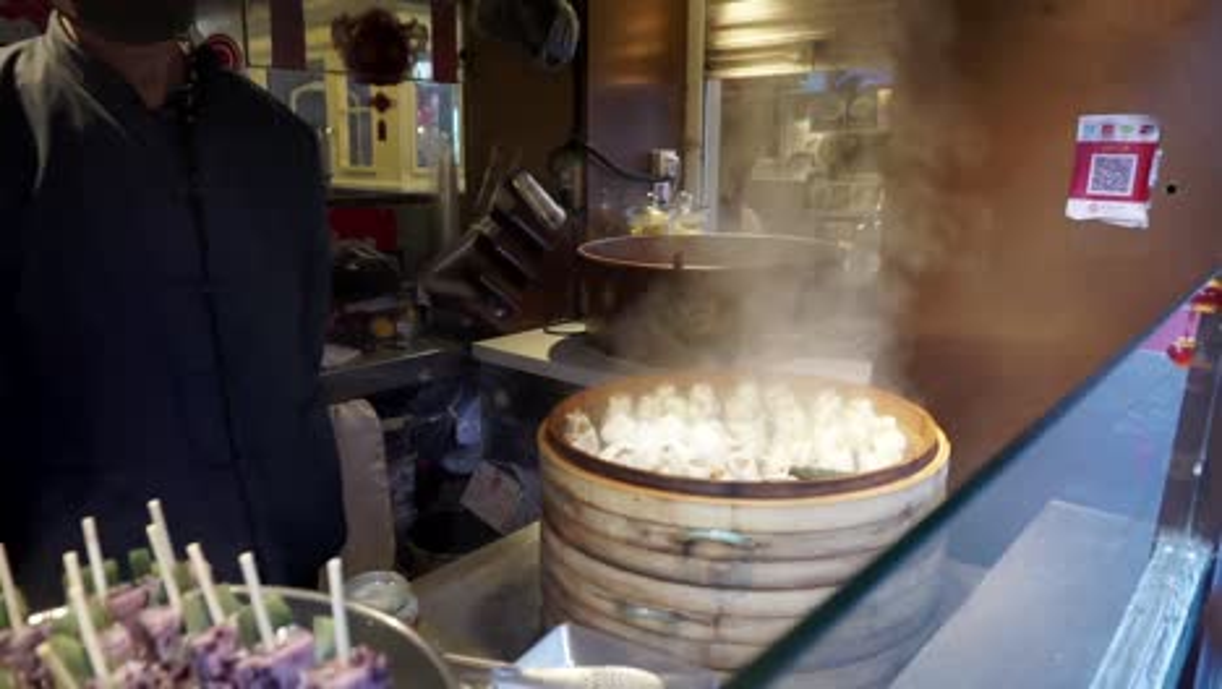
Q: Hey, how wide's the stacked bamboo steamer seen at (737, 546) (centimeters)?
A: About 37.3 centimeters.
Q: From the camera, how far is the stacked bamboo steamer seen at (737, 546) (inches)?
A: About 40.1 inches.
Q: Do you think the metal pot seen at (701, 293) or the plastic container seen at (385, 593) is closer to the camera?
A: The plastic container.
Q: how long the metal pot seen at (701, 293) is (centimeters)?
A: About 44.6 centimeters.
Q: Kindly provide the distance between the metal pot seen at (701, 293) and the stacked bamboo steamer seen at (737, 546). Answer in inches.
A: About 33.2 inches.
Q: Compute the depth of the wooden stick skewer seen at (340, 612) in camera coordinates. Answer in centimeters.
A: About 77.4 centimeters.
